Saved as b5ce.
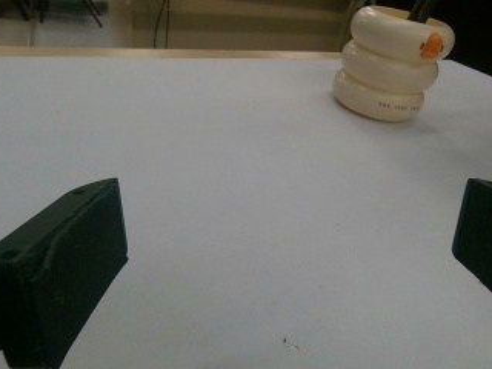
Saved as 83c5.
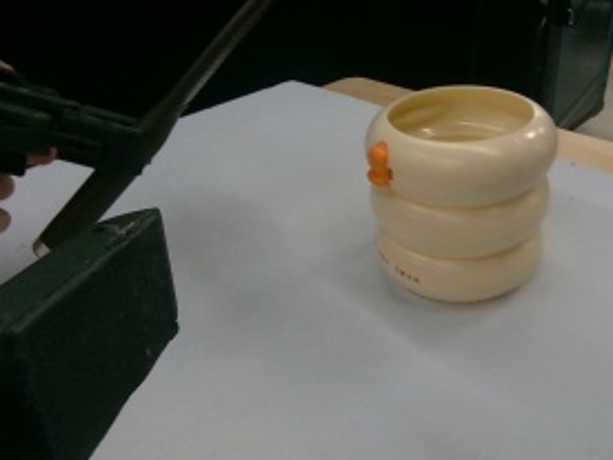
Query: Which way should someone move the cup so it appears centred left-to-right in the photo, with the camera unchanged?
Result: left
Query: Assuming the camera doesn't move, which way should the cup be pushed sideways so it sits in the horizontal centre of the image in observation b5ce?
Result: left
